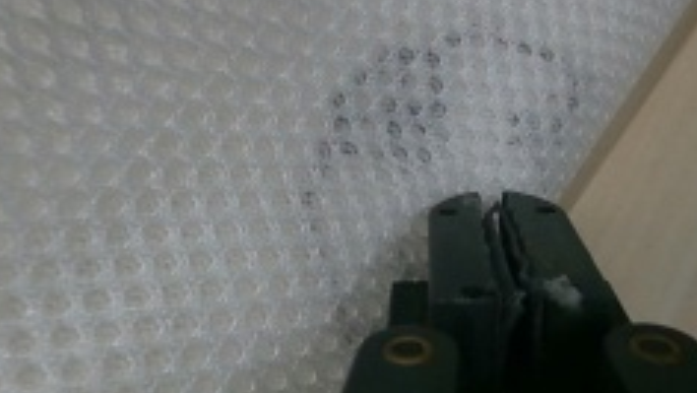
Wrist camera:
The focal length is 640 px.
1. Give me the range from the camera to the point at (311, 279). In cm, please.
12.5
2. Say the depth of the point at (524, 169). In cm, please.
13.5
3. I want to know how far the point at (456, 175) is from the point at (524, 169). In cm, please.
1.7
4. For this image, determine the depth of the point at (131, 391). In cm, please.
11.5
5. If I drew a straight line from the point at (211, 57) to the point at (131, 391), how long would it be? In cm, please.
6.1
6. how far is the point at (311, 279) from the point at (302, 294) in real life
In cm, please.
0.3
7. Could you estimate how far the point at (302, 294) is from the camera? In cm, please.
12.4
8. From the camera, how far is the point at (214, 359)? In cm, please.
11.9
